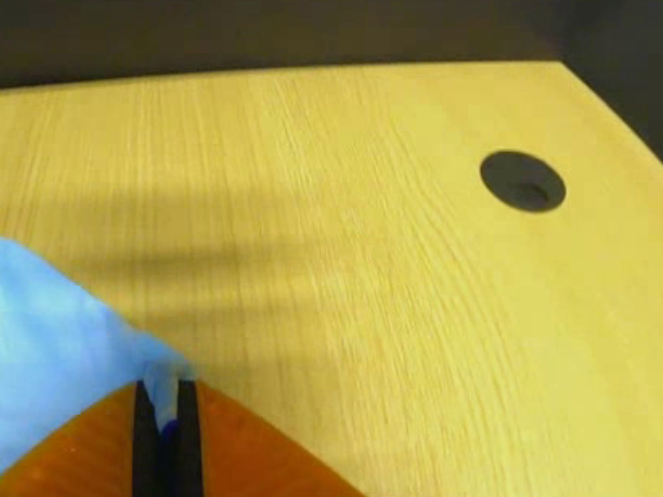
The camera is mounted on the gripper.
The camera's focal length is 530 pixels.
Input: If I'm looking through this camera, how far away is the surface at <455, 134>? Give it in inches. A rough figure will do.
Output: 13
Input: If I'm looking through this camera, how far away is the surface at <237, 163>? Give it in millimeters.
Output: 284
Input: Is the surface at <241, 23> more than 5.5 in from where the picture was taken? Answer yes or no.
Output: Yes.
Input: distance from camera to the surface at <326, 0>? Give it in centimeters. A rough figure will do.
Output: 29
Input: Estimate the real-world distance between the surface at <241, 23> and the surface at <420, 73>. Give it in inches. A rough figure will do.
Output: 6
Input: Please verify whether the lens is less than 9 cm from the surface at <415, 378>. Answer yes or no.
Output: No.
